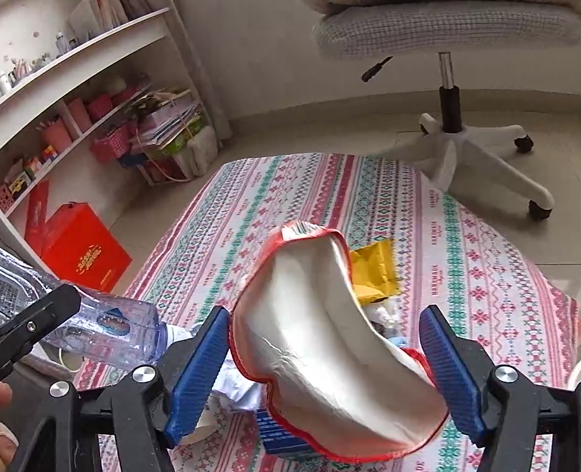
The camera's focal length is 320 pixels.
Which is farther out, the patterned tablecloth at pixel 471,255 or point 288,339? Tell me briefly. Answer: The patterned tablecloth at pixel 471,255, by depth.
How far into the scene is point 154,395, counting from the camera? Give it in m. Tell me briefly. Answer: Its depth is about 0.069 metres.
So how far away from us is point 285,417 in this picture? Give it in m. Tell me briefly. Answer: It's about 0.110 metres away.
